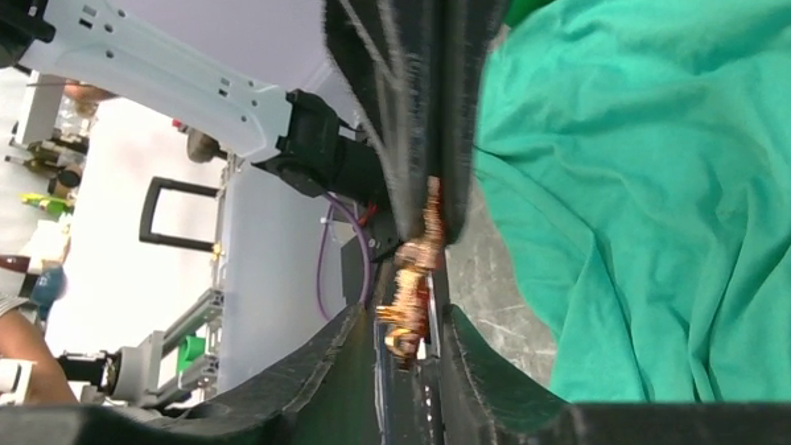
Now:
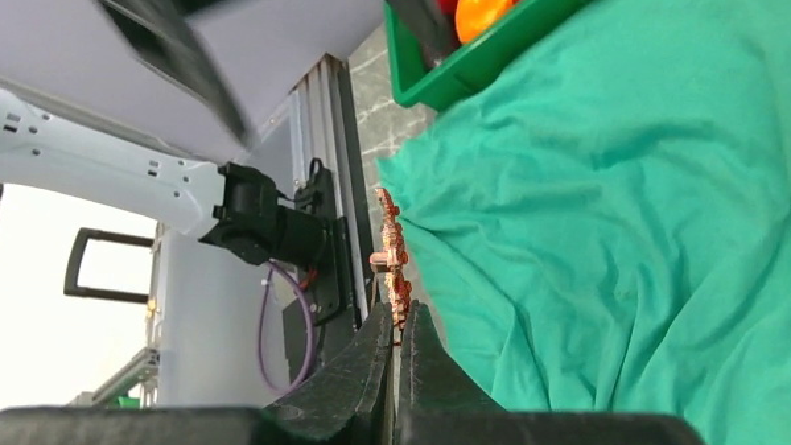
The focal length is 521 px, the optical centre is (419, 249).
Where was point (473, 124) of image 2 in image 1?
[550, 36]
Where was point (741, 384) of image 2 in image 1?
out of view
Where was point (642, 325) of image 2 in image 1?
[753, 246]
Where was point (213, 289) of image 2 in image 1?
[274, 231]
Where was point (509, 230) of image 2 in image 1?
[589, 149]
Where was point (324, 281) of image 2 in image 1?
[383, 216]
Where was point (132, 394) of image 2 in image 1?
[199, 333]
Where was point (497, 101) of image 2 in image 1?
[579, 5]
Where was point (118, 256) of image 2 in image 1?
[188, 207]
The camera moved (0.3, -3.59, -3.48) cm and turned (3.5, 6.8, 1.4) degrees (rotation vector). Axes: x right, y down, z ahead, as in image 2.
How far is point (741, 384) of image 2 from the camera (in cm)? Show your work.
In image 1: out of view, so can't triangulate
Depth by eye ~ 28.7 cm
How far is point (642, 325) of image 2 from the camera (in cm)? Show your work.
In image 1: (753, 246)
Lens distortion: small
Corrected for the turn = (753, 246) rotated by (-3.5, -6.8, -1.4) degrees = (672, 270)
Shift in y = 270 - 325 = -55 px
Pixels from centre = 270 - 249 = 21 px
Depth = (focal length * move down - pixels from centre * move ahead) / shift = (521 * (-3.59) - 21 * (-3.48)) / (-55) = (-1870.39 - (-73.08)) / (-55) = -1797.31 / (-55) = 32.7 cm
